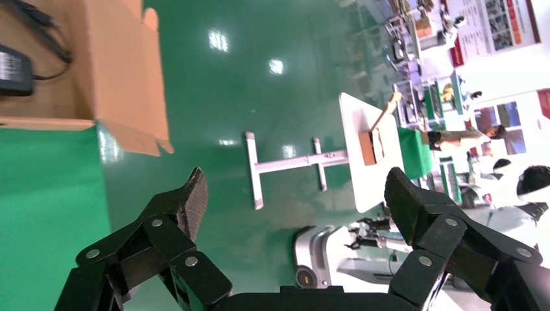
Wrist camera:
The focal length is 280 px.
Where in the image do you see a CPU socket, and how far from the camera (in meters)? This image doesn't seem to have a CPU socket in it.
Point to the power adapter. (13, 69)
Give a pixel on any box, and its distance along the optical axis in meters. (117, 71), 0.4m
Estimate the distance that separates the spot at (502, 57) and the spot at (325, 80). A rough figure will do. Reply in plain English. roughly 4.2m
